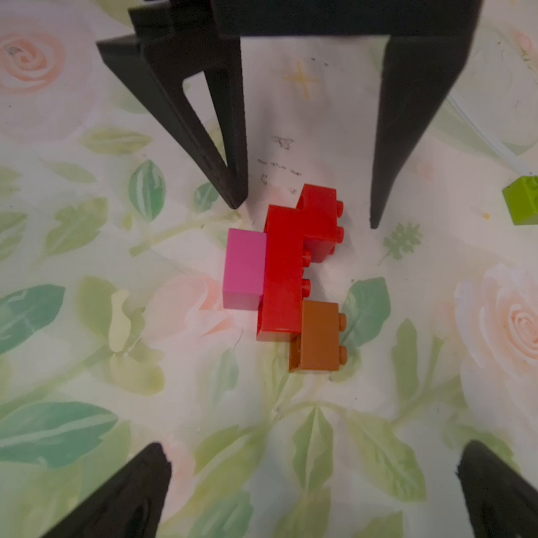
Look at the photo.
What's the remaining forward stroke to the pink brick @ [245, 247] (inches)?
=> 3.0 in.
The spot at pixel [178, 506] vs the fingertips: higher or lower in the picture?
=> Lower.
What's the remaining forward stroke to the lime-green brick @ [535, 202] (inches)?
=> 6.9 in.
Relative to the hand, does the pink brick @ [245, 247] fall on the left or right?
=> Left.
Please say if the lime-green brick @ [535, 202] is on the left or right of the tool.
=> Right.
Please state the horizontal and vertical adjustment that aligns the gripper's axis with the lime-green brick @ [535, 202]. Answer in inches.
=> 6.7 in to the right; 1.3 in up.
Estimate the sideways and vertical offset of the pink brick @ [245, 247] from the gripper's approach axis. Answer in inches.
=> 1.4 in to the left; 1.4 in up.
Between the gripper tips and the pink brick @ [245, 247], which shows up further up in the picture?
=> The pink brick @ [245, 247].
